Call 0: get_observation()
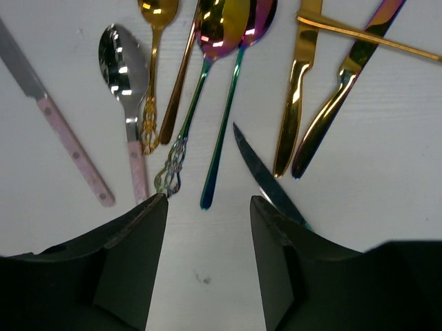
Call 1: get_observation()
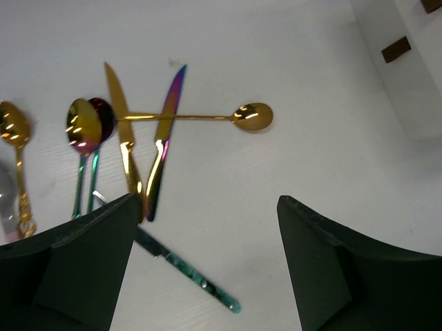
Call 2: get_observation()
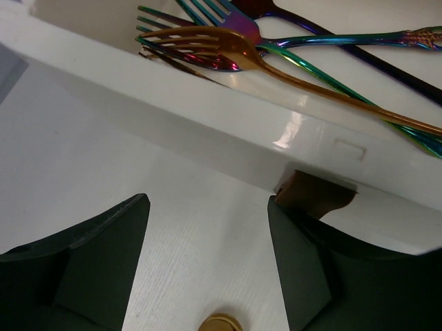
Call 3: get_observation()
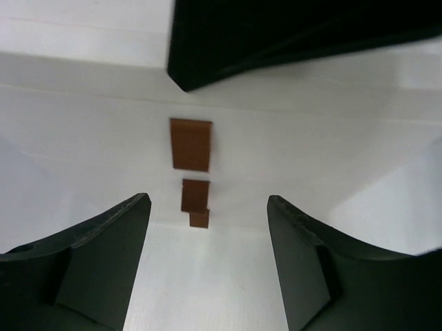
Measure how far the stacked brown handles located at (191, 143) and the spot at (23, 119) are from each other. 8.8 cm
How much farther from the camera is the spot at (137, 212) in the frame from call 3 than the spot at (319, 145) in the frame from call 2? 5.1 cm
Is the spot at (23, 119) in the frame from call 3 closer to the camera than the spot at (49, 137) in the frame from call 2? yes
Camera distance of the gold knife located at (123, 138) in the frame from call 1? 34.7 cm
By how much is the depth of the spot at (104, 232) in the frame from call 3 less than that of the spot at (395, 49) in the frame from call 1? 28.1 cm
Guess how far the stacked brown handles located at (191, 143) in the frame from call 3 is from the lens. 13.9 cm
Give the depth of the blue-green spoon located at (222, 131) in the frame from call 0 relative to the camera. 25.2 cm
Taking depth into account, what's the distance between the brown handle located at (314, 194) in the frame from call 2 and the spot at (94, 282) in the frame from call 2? 8.3 cm
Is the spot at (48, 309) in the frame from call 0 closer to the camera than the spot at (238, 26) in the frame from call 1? yes
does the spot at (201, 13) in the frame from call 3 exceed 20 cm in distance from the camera no
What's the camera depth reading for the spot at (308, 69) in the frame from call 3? 9.9 cm
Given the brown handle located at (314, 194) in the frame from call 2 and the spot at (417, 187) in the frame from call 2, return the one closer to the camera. the spot at (417, 187) in the frame from call 2
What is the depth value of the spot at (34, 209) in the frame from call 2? 30.5 cm
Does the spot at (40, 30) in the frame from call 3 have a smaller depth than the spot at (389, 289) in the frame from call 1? no
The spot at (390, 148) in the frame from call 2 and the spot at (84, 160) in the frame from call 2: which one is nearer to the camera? the spot at (390, 148) in the frame from call 2
